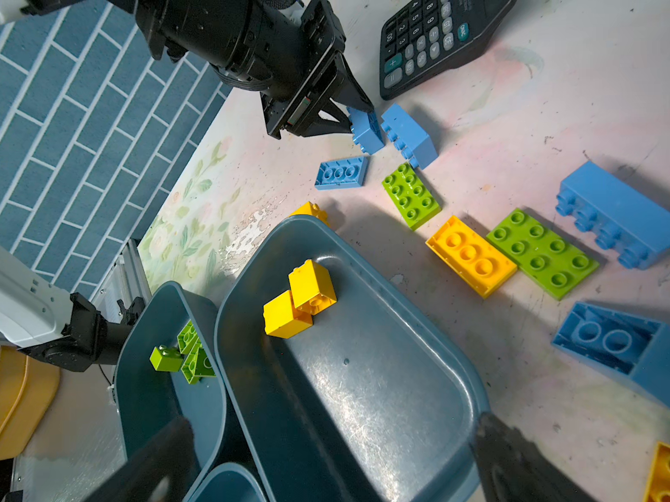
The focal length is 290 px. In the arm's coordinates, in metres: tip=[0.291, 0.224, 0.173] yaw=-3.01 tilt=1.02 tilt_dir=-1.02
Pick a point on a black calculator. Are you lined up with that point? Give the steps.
Black calculator: at (435, 36)
Going straight down, the gripper lands at: (440, 415)
Gap right in the picture ≈ 0.059 m
Gap up in the picture ≈ 0.337 m
Picture right, in the arm's axes = (cos(yaw), sin(yaw)) = (cos(-3.01), sin(-3.01)) = (-0.991, -0.131)
Picture up, in the arm's axes = (-sin(yaw), cos(yaw)) = (0.131, -0.991)
Move = gap right × picture right + gap up × picture up = 0.059 × (-0.991, -0.131) + 0.337 × (0.131, -0.991) = (-0.014, -0.342) m
New position = tip + move = (0.291, 0.224) + (-0.014, -0.342) = (0.277, -0.118) m
Length of the move = √((-0.014)² + (-0.342)²) = 0.342 m
Lined up (within 0.02 m)? 0.342 ≥ 0.02, so no
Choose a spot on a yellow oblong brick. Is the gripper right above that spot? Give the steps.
Yellow oblong brick: at (478, 262)
Going straight down, the gripper lands at: (440, 415)
Gap right in the picture ≈ 0.048 m
Gap up in the picture ≈ 0.102 m
Picture right, in the arm's axes = (cos(yaw), sin(yaw)) = (cos(-3.01), sin(-3.01)) = (-0.991, -0.131)
Picture up, in the arm's axes = (-sin(yaw), cos(yaw)) = (0.131, -0.991)
Move = gap right × picture right + gap up × picture up = 0.048 × (-0.991, -0.131) + 0.102 × (0.131, -0.991) = (-0.034, -0.107) m
New position = tip + move = (0.291, 0.224) + (-0.034, -0.107) = (0.257, 0.117) m
Length of the move = √((-0.034)² + (-0.107)²) = 0.112 m
Lined up (within 0.02 m)? 0.112 ≥ 0.02, so no
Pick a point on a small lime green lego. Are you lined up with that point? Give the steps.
Small lime green lego: at (166, 359)
Going straight down, the gripper lands at: (440, 415)
Gap right in the picture ≈ -0.355 m
Gap up in the picture ≈ 0.063 m
Picture right, in the arm's axes = (cos(yaw), sin(yaw)) = (cos(-3.01), sin(-3.01)) = (-0.991, -0.131)
Picture up, in the arm's axes = (-sin(yaw), cos(yaw)) = (0.131, -0.991)
Move = gap right × picture right + gap up × picture up = -0.355 × (-0.991, -0.131) + 0.063 × (0.131, -0.991) = (0.360, -0.016) m
New position = tip + move = (0.291, 0.224) + (0.360, -0.016) = (0.651, 0.208) m
Length of the move = √(0.360² + (-0.016)²) = 0.360 m
Lined up (within 0.02 m)? 0.360 ≥ 0.02, so no
